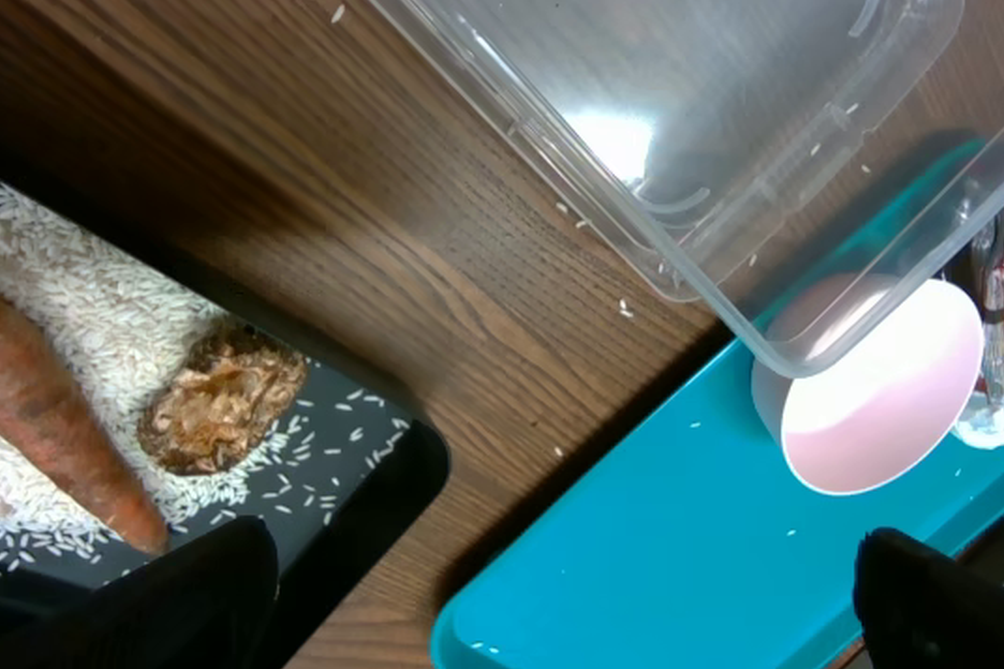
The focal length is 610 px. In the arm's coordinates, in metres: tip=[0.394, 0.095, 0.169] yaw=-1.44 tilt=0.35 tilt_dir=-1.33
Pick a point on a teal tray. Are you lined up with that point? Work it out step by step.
Teal tray: pixel (680, 568)
Going straight down, the gripper lands at: (419, 251)
Offset right in the image: about 0.141 m
Offset up in the image: about -0.213 m
Image right, in the arm's axes = (cos(yaw), sin(yaw)) = (cos(-1.44), sin(-1.44)) = (0.130, -0.991)
Image up, in the arm's axes = (-sin(yaw), cos(yaw)) = (0.991, 0.130)
Move = offset right * image right + offset up * image up = 0.141 * (0.130, -0.991) + (-0.213) * (0.991, 0.130) = (-0.193, -0.167) m
Target = tip + move = (0.394, 0.095) + (-0.193, -0.167) = (0.201, -0.072) m
Distance to move = sqrt((-0.193)^2 + (-0.167)^2) = 0.255 m
Lined up (within 0.02 m)? 0.255 >= 0.02, so no
